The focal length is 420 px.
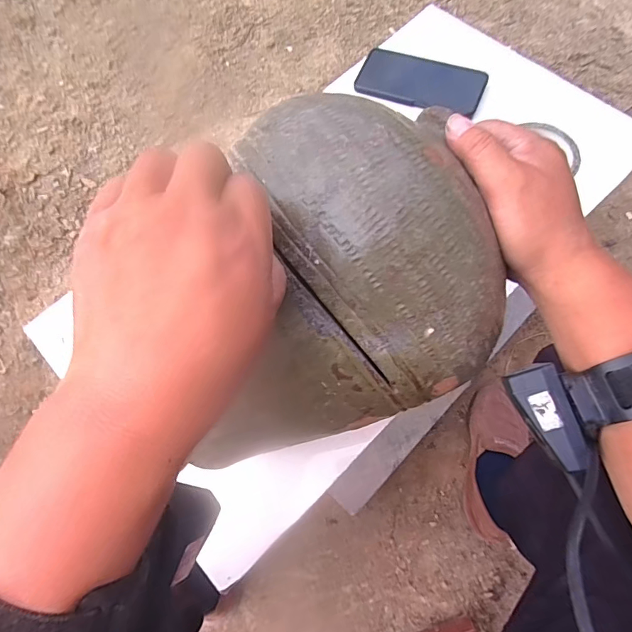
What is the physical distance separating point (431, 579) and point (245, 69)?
1216 millimetres

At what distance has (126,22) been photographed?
3.831 feet

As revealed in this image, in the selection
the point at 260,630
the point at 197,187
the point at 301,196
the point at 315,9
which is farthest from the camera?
the point at 315,9

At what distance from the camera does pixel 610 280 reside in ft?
0.845

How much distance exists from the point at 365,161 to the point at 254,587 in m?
0.722

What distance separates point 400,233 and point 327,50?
109.2 cm

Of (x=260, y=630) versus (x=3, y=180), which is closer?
(x=260, y=630)

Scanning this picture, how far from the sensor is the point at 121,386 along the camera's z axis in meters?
0.160

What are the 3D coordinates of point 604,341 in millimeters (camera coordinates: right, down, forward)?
(178, 16, 259)

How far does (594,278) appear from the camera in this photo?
0.849 ft

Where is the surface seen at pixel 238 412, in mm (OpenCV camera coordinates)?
(-52, 64, 279)

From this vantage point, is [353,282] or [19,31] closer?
[353,282]

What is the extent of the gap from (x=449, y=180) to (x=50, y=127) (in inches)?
46.16

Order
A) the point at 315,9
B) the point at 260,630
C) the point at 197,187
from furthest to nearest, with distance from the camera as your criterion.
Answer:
1. the point at 315,9
2. the point at 260,630
3. the point at 197,187

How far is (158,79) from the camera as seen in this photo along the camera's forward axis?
108.3 cm

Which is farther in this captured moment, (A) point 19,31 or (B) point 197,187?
(A) point 19,31

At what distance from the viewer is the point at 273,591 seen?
2.251 ft

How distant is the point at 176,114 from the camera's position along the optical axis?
41.05 inches

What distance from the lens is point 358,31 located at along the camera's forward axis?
112.2 cm

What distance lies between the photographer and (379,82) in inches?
22.44

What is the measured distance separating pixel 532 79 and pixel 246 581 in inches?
34.09

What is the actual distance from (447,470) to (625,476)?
523 mm

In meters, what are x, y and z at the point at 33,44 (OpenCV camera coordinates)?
(-0.778, -0.749, 1.161)
